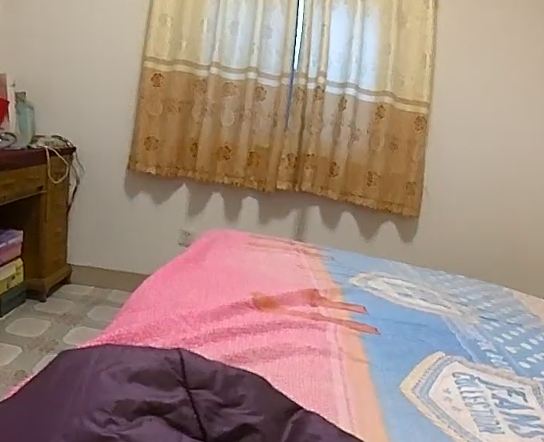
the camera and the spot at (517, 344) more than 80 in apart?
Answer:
nope
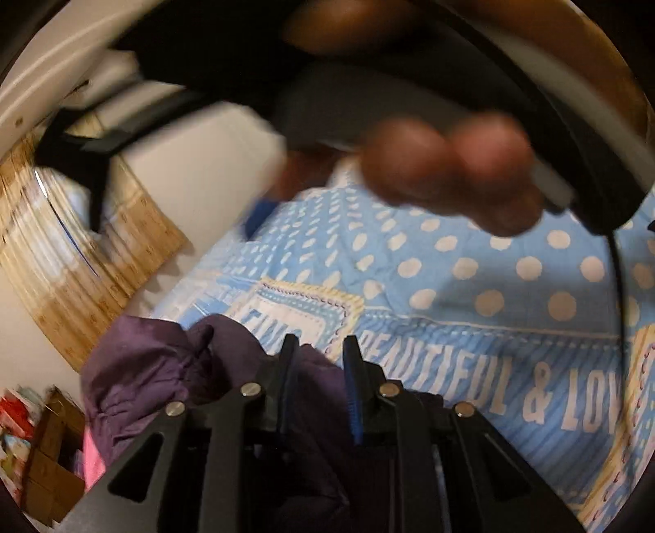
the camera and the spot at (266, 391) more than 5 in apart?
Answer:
nope
